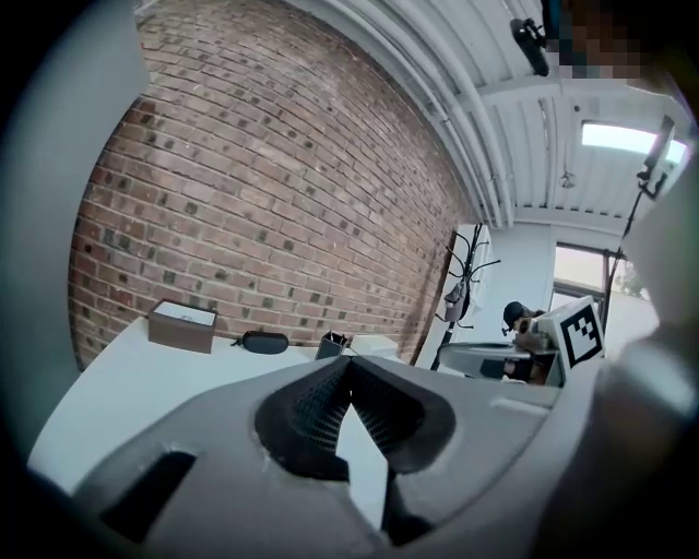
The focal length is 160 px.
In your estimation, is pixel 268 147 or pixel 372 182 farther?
pixel 372 182

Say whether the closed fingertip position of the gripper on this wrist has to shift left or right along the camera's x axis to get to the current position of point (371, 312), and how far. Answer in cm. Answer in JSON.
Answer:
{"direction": "right", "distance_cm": 12.4}

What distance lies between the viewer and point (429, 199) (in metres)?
1.109

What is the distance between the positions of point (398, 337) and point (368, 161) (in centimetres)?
117.5

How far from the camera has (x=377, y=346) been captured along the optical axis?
0.788m

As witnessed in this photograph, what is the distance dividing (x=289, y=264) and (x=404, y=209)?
2.497 feet

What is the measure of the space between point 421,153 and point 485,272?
1286 millimetres

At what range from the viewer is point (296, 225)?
60.6 cm

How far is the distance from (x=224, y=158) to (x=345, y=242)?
0.583 meters

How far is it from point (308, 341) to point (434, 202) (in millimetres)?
1301

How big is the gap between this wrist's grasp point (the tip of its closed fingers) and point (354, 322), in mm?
796

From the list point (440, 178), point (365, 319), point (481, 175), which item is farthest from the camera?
point (481, 175)

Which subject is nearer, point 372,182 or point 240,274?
point 240,274

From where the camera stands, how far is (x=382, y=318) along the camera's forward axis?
1020 mm

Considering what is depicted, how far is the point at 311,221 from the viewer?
0.638 m

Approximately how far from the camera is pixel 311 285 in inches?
27.24

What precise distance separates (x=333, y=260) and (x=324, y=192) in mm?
295

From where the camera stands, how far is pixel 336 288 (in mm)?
772

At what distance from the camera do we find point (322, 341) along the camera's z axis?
1.944ft

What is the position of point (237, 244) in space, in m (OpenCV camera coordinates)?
(-0.381, -0.109, 0.496)

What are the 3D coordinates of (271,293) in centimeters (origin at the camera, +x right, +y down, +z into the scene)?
(-29.9, 6.6, 59.7)

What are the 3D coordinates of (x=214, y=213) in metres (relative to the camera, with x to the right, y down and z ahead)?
(-0.439, -0.205, 0.432)

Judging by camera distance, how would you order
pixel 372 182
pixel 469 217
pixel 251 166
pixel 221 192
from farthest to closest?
pixel 469 217 > pixel 372 182 > pixel 251 166 > pixel 221 192

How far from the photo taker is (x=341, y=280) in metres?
0.777

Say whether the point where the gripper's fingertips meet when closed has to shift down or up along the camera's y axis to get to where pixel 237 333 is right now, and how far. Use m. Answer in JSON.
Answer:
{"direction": "down", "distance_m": 0.166}

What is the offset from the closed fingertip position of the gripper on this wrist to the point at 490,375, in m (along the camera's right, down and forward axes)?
(0.137, 0.049, 0.013)

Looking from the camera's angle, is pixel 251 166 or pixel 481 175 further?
pixel 481 175
